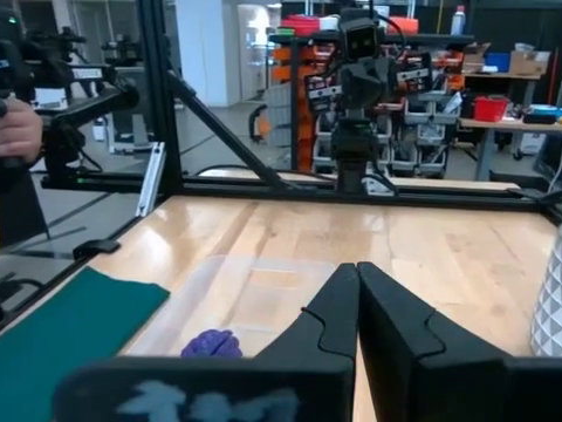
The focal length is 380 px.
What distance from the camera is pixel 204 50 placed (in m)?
4.679

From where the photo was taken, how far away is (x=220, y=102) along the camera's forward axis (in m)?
4.857

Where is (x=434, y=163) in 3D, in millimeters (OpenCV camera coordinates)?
(921, -283, 2184)

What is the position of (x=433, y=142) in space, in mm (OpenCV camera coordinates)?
(888, -397, 2123)

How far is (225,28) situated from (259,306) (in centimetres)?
476.8

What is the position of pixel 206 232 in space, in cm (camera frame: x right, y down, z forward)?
(-11.6, 3.5, 62.1)

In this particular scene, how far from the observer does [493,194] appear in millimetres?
717

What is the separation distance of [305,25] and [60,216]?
2.073 m

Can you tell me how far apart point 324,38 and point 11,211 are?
207.4cm

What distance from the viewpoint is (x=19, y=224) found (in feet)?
7.760

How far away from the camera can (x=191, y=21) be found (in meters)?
4.588

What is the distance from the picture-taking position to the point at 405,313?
70 mm

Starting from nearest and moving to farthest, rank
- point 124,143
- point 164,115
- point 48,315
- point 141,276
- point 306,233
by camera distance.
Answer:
point 48,315
point 141,276
point 306,233
point 164,115
point 124,143

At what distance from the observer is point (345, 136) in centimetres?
67.1

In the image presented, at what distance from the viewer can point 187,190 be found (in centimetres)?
77.8

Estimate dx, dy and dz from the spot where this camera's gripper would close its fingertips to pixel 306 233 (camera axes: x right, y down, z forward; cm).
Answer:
(2.1, 1.8, 50.0)

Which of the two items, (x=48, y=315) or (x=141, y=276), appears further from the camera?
(x=141, y=276)

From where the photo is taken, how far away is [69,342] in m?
0.378

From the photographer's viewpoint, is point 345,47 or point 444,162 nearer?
point 345,47

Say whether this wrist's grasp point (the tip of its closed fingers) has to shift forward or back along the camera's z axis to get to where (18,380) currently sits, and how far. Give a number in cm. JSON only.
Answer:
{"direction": "forward", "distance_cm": 22.9}

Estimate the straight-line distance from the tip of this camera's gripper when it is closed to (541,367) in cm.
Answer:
7.6

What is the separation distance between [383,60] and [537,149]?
370.5 centimetres

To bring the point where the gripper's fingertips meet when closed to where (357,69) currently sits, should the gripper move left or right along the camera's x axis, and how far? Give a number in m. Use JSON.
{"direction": "right", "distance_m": 0.083}

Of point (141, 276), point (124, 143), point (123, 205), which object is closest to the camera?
point (141, 276)

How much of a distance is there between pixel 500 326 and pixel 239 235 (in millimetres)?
384

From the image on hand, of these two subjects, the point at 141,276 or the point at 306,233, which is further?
the point at 306,233

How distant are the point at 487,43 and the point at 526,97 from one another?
0.603 m
